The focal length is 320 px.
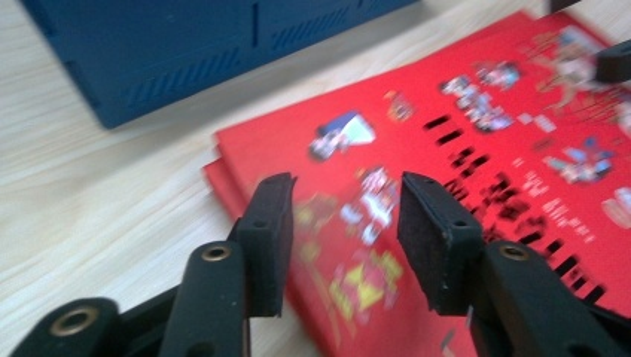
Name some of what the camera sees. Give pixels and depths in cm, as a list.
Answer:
- red book (447,149): 13.4 cm

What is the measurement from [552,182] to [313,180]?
10.6 centimetres

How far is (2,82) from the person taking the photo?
15.5 centimetres

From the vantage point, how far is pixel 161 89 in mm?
156

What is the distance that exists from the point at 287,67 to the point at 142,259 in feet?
0.432

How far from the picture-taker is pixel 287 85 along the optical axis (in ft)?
0.619

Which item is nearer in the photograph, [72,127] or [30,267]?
[30,267]

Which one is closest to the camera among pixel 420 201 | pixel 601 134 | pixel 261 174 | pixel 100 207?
pixel 420 201

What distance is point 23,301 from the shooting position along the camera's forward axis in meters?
0.115

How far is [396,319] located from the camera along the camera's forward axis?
9.3cm

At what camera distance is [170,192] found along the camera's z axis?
0.144 m

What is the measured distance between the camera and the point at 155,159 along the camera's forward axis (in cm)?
15.0

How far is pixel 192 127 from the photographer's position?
0.534ft

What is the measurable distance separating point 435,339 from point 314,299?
39mm

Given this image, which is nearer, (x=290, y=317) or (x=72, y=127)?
(x=290, y=317)

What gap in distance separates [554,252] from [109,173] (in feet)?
0.594

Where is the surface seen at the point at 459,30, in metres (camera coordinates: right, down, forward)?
(0.112, -0.116, 0.251)

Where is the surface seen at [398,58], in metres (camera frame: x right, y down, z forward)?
(0.056, -0.082, 0.220)
